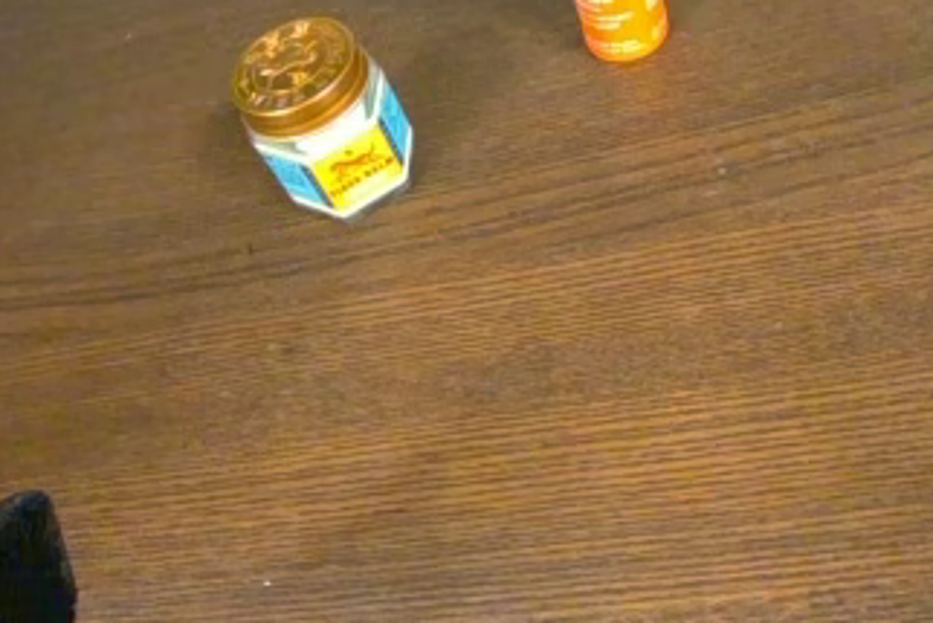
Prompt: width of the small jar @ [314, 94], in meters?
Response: 0.042

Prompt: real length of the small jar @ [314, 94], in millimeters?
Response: 59

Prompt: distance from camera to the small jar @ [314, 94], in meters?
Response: 0.262

